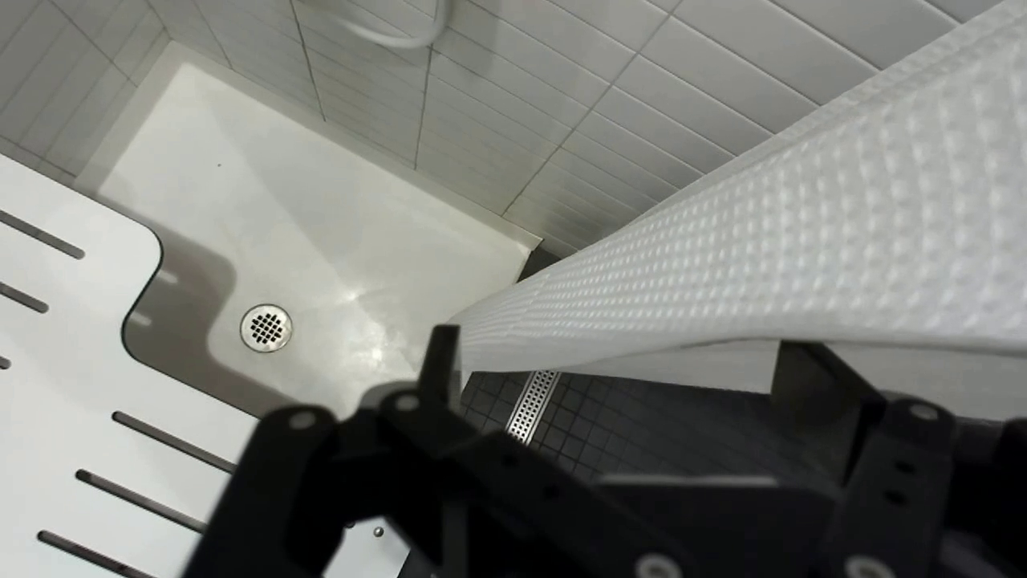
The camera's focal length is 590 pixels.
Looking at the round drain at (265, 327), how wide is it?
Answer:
Roughly 12.8 centimeters
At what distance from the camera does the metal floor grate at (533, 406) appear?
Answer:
Roughly 153.1 centimeters
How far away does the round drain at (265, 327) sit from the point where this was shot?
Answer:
Roughly 151.2 centimeters
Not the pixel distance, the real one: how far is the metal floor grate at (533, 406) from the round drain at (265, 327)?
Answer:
Roughly 71.7 centimeters
